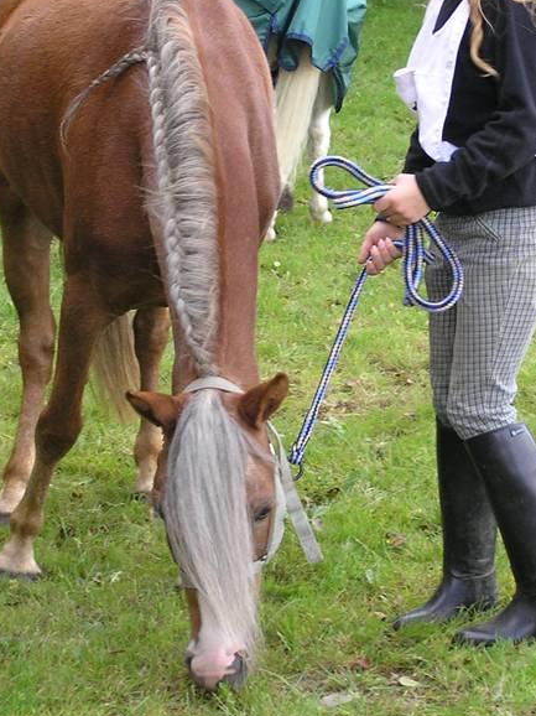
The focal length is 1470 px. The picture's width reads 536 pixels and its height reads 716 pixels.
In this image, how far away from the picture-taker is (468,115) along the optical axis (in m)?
3.47

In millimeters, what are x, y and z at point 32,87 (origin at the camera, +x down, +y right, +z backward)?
(-799, -695, -4328)

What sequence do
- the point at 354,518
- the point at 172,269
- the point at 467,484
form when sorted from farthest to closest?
the point at 354,518
the point at 467,484
the point at 172,269

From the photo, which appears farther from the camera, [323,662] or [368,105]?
[368,105]

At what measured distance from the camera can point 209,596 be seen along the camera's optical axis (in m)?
3.08

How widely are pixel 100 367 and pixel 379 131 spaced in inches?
244

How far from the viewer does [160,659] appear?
12.5 ft

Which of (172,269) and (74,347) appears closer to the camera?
(172,269)

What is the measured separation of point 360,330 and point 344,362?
0.43 meters

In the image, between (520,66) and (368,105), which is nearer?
(520,66)

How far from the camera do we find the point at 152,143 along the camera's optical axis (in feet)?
11.4

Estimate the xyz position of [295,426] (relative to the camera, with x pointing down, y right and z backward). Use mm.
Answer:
(258, 102, -5533)

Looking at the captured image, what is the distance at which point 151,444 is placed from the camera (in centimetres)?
494

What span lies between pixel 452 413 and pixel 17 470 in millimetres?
1733

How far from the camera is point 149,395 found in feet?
10.3

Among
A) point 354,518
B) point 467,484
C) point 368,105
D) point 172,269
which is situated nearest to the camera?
point 172,269

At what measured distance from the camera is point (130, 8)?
12.9 ft

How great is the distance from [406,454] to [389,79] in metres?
7.76

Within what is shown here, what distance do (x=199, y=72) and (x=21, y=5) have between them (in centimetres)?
150

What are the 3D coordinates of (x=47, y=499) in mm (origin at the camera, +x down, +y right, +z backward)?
(476, -740, -4962)

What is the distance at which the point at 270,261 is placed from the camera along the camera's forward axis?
7.52 m

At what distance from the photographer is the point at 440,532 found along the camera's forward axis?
4.65 metres

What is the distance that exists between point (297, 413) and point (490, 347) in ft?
6.94
